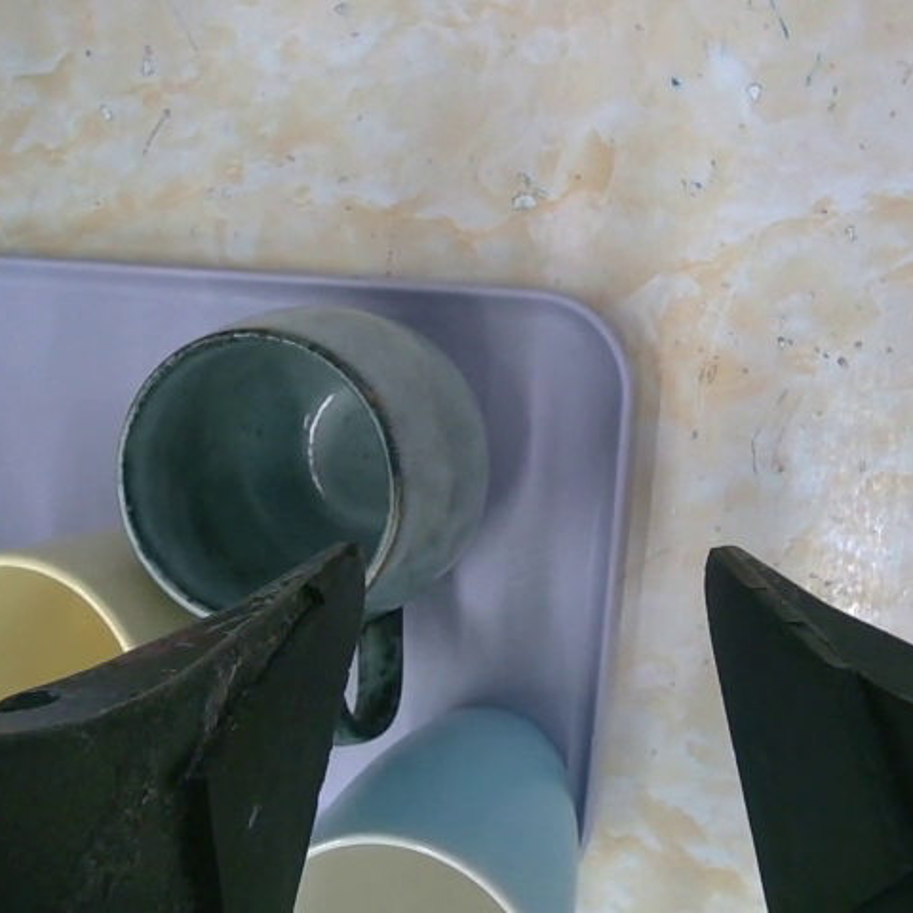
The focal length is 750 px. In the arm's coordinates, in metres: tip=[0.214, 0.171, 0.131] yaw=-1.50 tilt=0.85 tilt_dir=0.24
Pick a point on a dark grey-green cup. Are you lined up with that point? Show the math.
Dark grey-green cup: at (307, 428)
Spot straight below the gripper: (599, 507)
Error right in the image: about -0.106 m
Error up in the image: about 0.027 m
Image right, in the arm's axes = (cos(yaw), sin(yaw)) = (cos(-1.50), sin(-1.50)) = (0.071, -0.997)
Image up, in the arm's axes = (-sin(yaw), cos(yaw)) = (0.997, 0.071)
Move = error right * image right + error up * image up = -0.106 * (0.071, -0.997) + 0.027 * (0.997, 0.071) = (0.019, 0.108) m
Goal = tip + move = (0.214, 0.171) + (0.019, 0.108) = (0.233, 0.279) m
Distance to move = sqrt(0.019^2 + 0.108^2) = 0.110 m
Lined up (within 0.02 m)? 0.110 >= 0.02, so no
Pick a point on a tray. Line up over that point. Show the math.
Tray: at (52, 341)
Spot straight below the gripper: (599, 507)
Error right in the image: about -0.217 m
Error up in the image: about 0.061 m
Image right, in the arm's axes = (cos(yaw), sin(yaw)) = (cos(-1.50), sin(-1.50)) = (0.071, -0.997)
Image up, in the arm's axes = (-sin(yaw), cos(yaw)) = (0.997, 0.071)
Move = error right * image right + error up * image up = -0.217 * (0.071, -0.997) + 0.061 * (0.997, 0.071) = (0.045, 0.221) m
Goal = tip + move = (0.214, 0.171) + (0.045, 0.221) = (0.259, 0.392) m
Distance to move = sqrt(0.045^2 + 0.221^2) = 0.226 m
Lined up already (within 0.02 m)? 0.226 >= 0.02, so no
